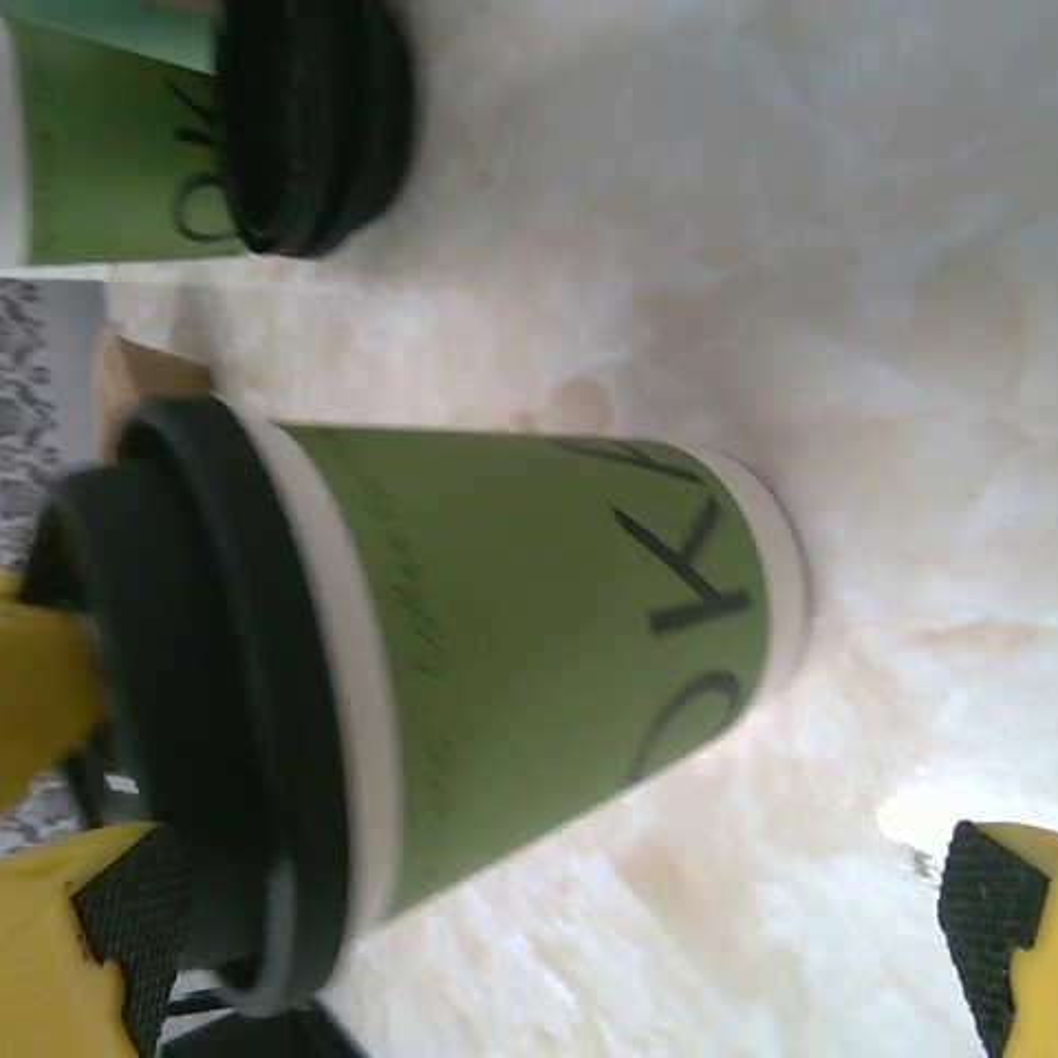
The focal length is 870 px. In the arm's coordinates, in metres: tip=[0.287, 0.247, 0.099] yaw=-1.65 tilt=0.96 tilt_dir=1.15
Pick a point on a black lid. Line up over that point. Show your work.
Black lid: pixel (307, 128)
Where the gripper would land: (982, 692)
Gap right in the picture ≈ -0.176 m
Gap up in the picture ≈ 0.120 m
Picture right, in the arm's axes = (cos(yaw), sin(yaw)) = (cos(-1.65), sin(-1.65)) = (-0.079, -0.997)
Picture up, in the arm's axes = (-sin(yaw), cos(yaw)) = (0.997, -0.079)
Move = gap right · picture right + gap up · picture up = -0.176 · (-0.079, -0.997) + 0.120 · (0.997, -0.079) = (0.134, 0.166) m
Goal = tip + move = (0.287, 0.247) + (0.134, 0.166) = (0.421, 0.413) m
Distance to move = √(0.134² + 0.166²) = 0.213 m
Lined up to begin with (within 0.02 m)? 0.213 ≥ 0.02, so no
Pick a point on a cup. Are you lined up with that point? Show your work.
Cup: pixel (519, 640)
Where the gripper would land: (982, 692)
Gap right in the picture ≈ -0.026 m
Gap up in the picture ≈ 0.017 m
Picture right, in the arm's axes = (cos(yaw), sin(yaw)) = (cos(-1.65), sin(-1.65)) = (-0.079, -0.997)
Picture up, in the arm's axes = (-sin(yaw), cos(yaw)) = (0.997, -0.079)
Move = gap right · picture right + gap up · picture up = -0.026 · (-0.079, -0.997) + 0.017 · (0.997, -0.079) = (0.019, 0.025) m
Goal = tip + move = (0.287, 0.247) + (0.019, 0.025) = (0.306, 0.272) m
Distance to move = √(0.019² + 0.025²) = 0.031 m
Lined up (within 0.02 m)? 0.031 ≥ 0.02, so no
